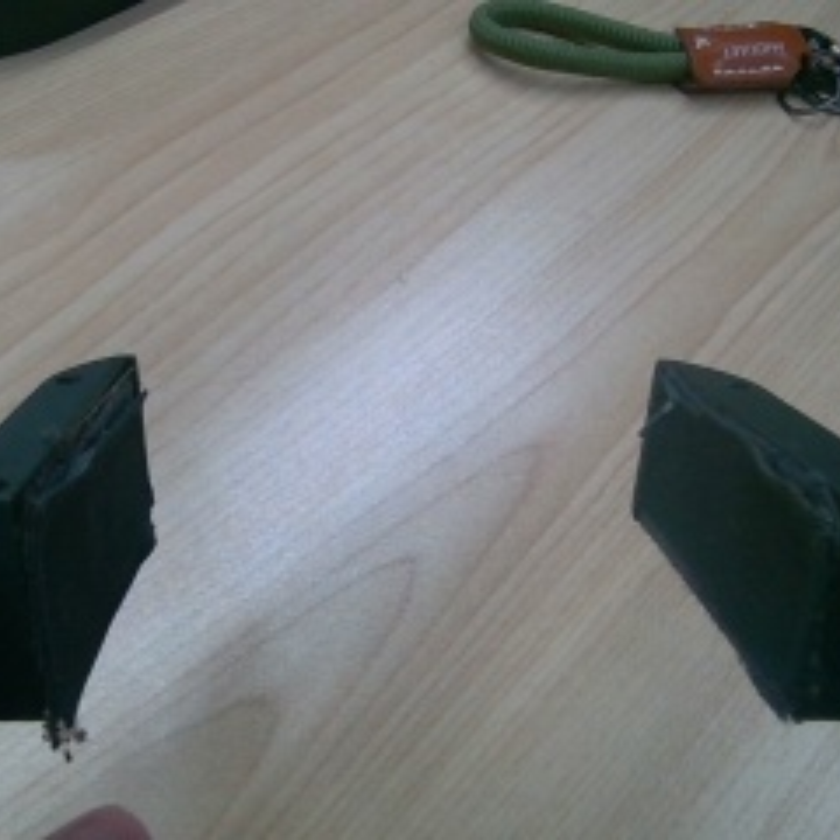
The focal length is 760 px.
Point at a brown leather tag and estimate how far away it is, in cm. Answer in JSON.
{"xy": [750, 54], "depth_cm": 22.3}
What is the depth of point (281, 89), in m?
0.22
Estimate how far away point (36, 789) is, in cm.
13.5
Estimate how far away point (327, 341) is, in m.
0.18
